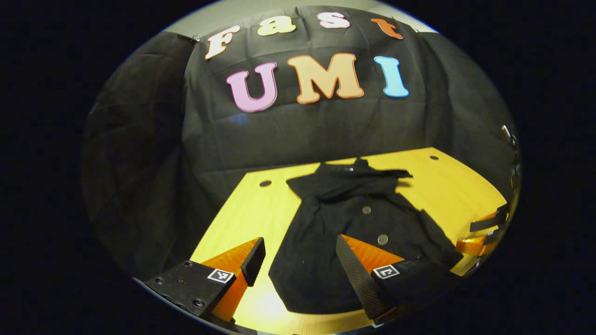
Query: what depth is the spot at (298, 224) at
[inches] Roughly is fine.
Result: 12 in
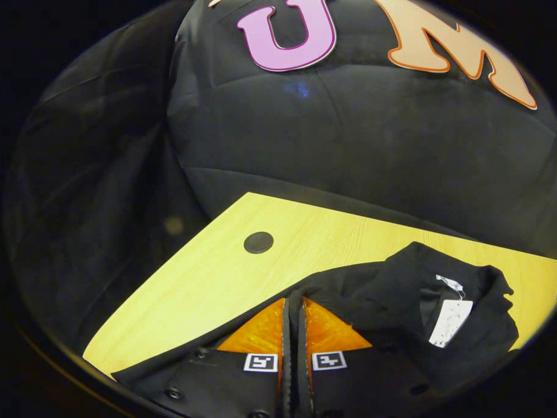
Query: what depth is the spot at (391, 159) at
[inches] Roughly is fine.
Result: 14 in
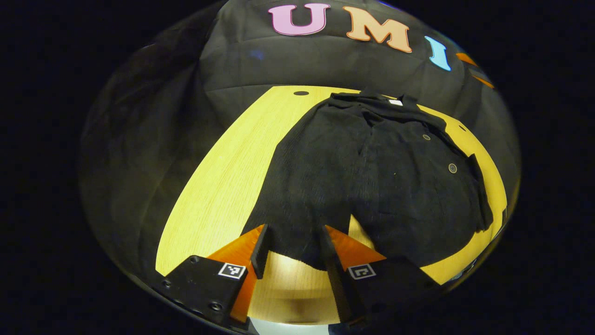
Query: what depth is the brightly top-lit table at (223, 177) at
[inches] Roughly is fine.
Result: 7 in
